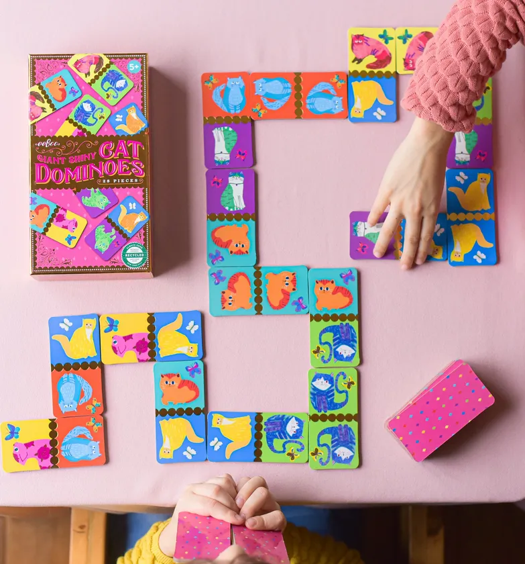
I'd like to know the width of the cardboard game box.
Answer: 115 mm
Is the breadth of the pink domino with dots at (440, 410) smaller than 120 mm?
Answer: yes
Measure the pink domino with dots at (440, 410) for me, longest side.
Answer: 101 mm
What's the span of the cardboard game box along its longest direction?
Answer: 221 mm
